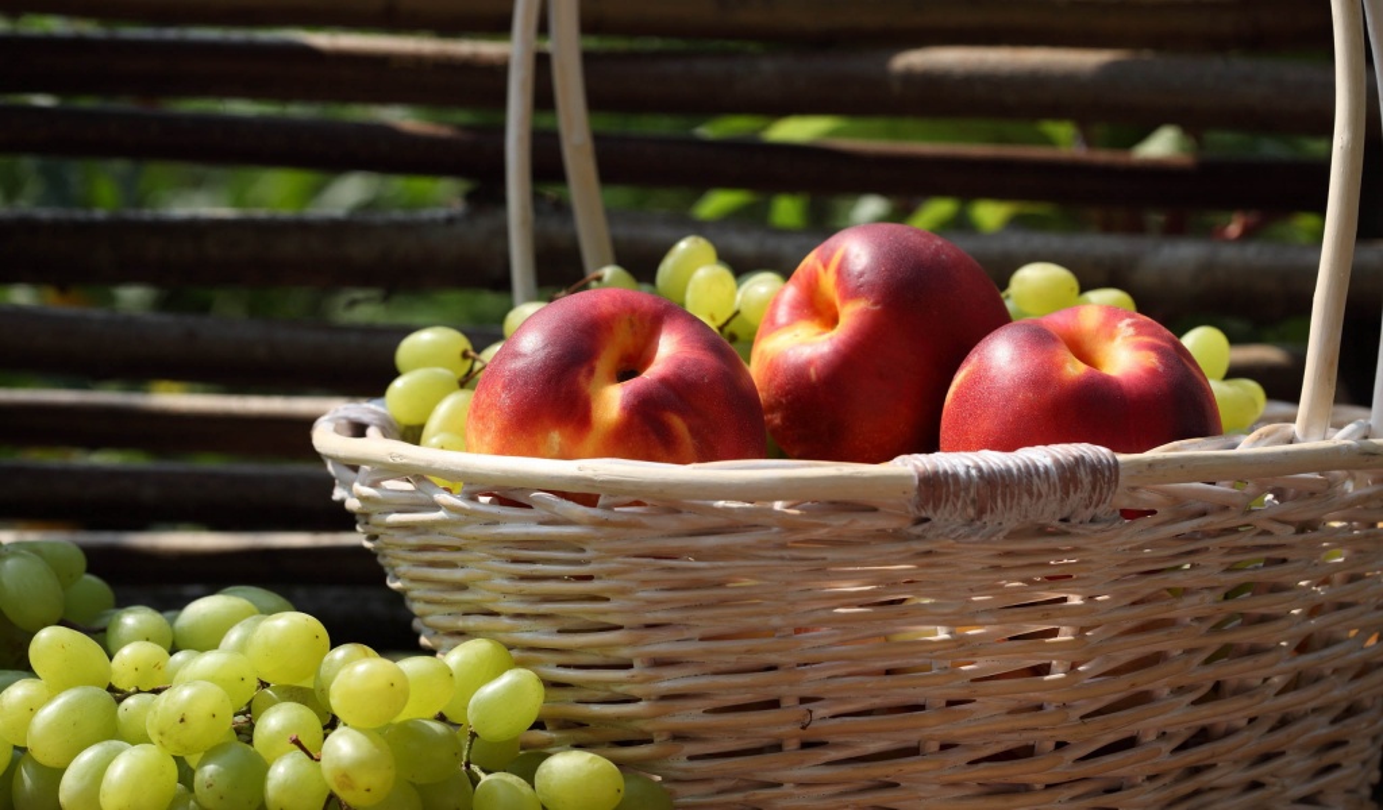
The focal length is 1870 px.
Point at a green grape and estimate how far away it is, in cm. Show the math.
Position in the image: (70, 725)
Edge pixels: (30, 752), (112, 697)
Size in the image = √((112 − 30)² + (752 − 697)²) = 99 px
Real size ≈ 2.3 cm
Distance from the camera = focal length × real size ÷ size in the image = 1870 × 2.3 ÷ 99 = 43.4 cm
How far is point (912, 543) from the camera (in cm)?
41.4
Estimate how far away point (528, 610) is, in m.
0.44
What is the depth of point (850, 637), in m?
0.42
